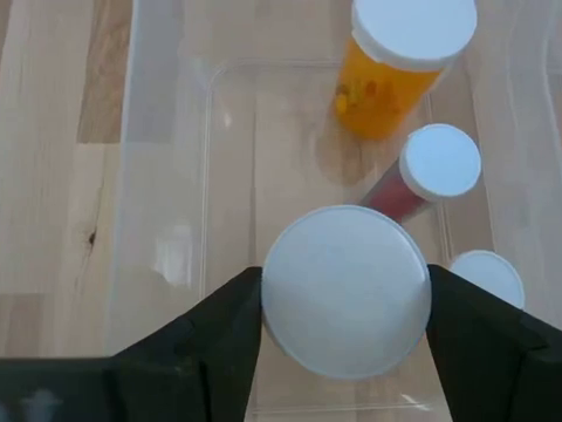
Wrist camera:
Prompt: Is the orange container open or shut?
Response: Shut

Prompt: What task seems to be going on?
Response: The gripper seems to be picking up or placing a white-capped container in a clear plastic bin.

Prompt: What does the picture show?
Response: A dark gripper holds a white-capped container above a clear plastic bin with other white-capped containers in it, on a wooden surface.

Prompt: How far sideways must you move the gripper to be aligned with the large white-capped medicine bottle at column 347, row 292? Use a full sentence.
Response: To be in line with the large white-capped medicine bottle at column 347, row 292, the fingertips should slide 0.004 m to the right.

